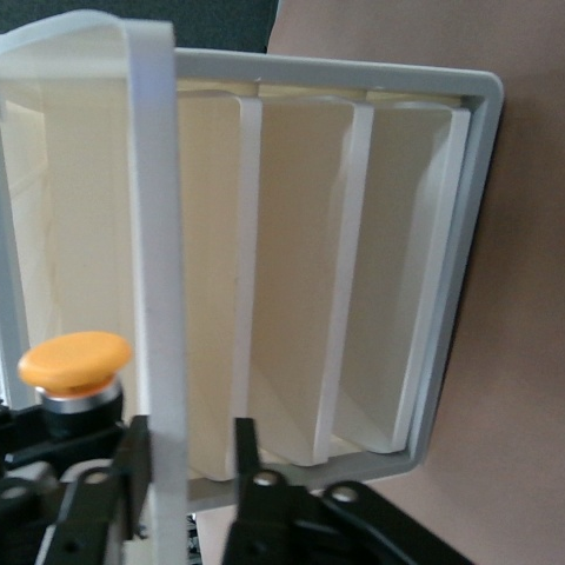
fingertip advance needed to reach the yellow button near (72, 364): 0.9 in
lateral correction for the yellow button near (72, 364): left
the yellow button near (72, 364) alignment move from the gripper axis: left 1.9 in, up 1.2 in
